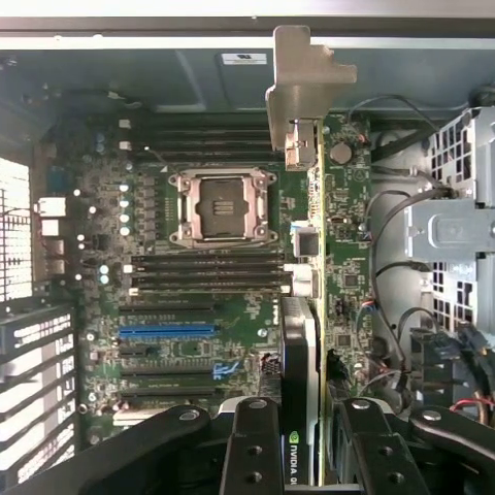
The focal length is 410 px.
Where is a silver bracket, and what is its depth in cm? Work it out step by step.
Location: (448, 231)
Opposite edges: (460, 199), (462, 261)
Apparent span = √((462 − 460)² + (261 − 199)²) = 62 px
True span ≈ 4.8 cm
Depth = focal length × true span / apparent span = 410 × 4.8 / 62 = 31.7 cm
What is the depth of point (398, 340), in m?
0.38
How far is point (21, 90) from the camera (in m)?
0.29
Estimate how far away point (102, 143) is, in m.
0.38
